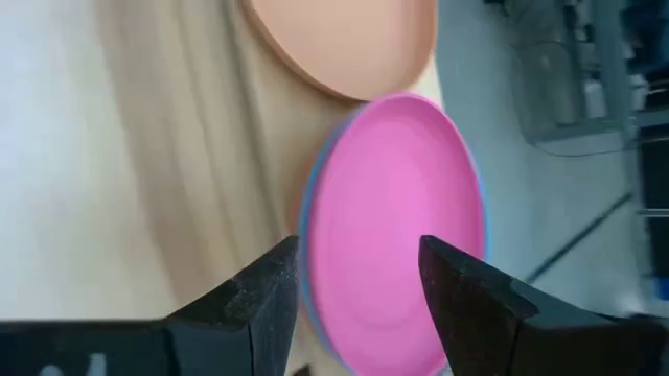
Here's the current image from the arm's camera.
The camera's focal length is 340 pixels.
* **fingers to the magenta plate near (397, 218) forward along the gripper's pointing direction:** 13 cm
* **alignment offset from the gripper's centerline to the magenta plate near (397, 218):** 4 cm right, then 5 cm down
